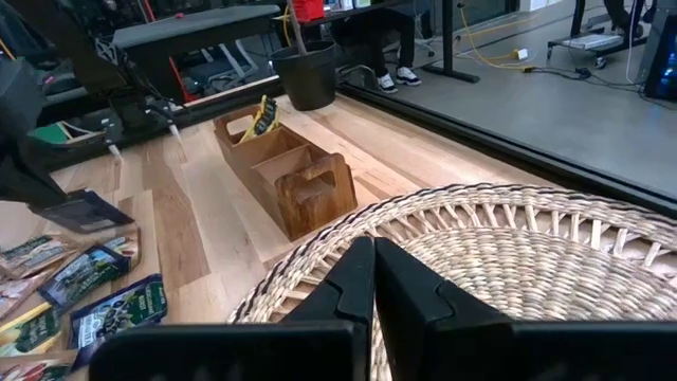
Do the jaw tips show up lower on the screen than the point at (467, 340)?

No.

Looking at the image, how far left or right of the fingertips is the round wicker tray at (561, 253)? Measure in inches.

Right 5.9 inches.

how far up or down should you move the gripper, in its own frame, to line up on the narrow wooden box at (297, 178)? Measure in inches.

Down 1.6 inches.

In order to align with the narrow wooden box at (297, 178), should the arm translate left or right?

Left.

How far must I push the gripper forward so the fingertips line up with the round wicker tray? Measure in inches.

About 4.9 inches.

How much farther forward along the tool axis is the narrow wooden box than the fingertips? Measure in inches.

About 7.6 inches.

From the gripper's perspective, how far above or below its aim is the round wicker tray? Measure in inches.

Down 3.0 inches.

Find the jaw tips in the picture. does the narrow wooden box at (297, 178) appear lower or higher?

Higher.

